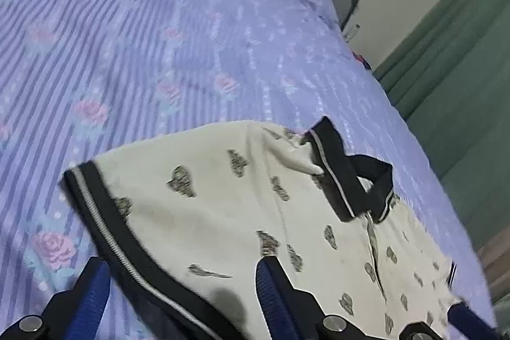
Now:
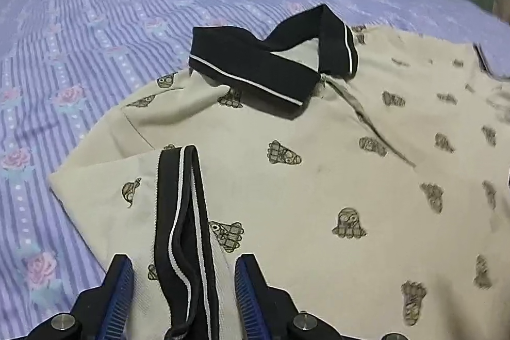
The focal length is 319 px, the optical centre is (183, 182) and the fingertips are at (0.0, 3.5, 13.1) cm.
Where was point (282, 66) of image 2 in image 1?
[356, 186]
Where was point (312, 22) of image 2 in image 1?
[377, 171]
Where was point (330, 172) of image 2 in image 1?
[347, 267]
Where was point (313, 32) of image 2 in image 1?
[373, 177]
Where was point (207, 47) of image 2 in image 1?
[325, 136]
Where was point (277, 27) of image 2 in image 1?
[356, 155]
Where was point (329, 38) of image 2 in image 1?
[380, 190]
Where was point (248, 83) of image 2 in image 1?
[333, 179]
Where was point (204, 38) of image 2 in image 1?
[326, 129]
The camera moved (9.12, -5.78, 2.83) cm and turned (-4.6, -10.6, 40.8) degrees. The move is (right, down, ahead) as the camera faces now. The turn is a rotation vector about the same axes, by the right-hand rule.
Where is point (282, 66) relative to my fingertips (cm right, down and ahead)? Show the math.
Match in image 1: (356, 186)
Lens distortion: too large to triangulate
Depth by eye ~ 20.3 cm
Right of the camera ~ 6.9 cm
Down from the camera ~ -8.1 cm
Offset = (right, down, depth) - fingertips = (6.9, -8.1, 20.3) - (0.0, 3.5, 13.1) = (6.9, -11.6, 7.2) cm
Between the fingers? no
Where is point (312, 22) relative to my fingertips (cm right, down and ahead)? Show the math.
Match in image 1: (377, 171)
Lens distortion: too large to triangulate
Depth by eye ~ 25.4 cm
Right of the camera ~ 12.1 cm
Down from the camera ~ -15.0 cm
Offset = (right, down, depth) - fingertips = (12.1, -15.0, 25.4) - (0.0, 3.5, 13.1) = (12.1, -18.5, 12.3) cm
Between the fingers? no
